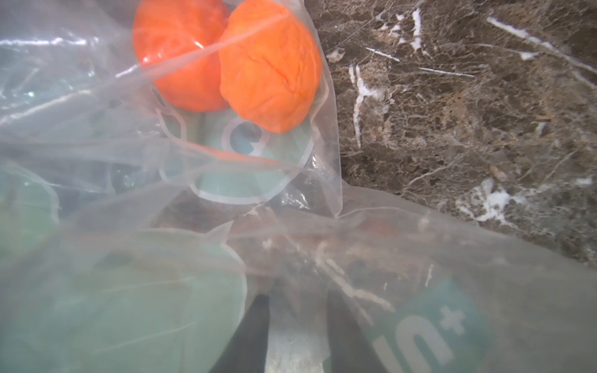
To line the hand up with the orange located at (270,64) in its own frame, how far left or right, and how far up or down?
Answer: left: 16 millimetres, up: 92 millimetres
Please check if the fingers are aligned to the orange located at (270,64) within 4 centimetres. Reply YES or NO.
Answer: NO
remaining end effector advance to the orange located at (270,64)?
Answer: 67 millimetres
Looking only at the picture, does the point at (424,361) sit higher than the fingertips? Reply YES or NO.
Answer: NO
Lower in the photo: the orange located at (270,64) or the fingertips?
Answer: the fingertips
